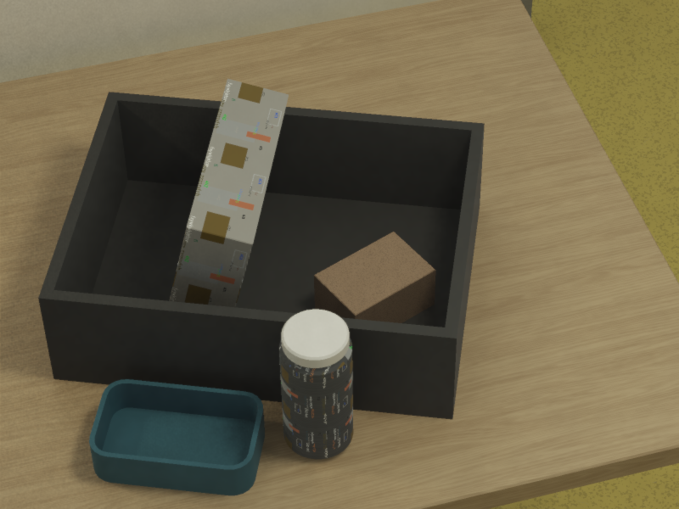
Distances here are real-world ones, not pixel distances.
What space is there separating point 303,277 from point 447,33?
0.434 metres

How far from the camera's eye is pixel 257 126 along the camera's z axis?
1875 mm

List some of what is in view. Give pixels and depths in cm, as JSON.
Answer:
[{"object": "tray", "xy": [177, 437], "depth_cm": 181.3}]

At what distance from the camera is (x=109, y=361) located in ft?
6.029

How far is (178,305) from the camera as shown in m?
1.774

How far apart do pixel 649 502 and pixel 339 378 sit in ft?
4.188

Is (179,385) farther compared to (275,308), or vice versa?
(275,308)

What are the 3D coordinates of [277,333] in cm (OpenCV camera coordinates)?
(-5.8, 7.5, 177.2)

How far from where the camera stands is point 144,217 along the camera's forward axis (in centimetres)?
202.3

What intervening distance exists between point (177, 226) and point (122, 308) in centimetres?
25.2

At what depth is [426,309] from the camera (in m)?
1.925

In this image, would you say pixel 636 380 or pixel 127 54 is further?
pixel 127 54

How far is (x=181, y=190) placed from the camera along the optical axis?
205.1 cm

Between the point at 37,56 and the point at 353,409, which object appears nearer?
the point at 353,409

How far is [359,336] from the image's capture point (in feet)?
5.768

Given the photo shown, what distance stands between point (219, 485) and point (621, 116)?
1897mm

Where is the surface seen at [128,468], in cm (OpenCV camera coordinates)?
(-19.8, 20.1, 176.0)

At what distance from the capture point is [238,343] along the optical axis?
1790 millimetres
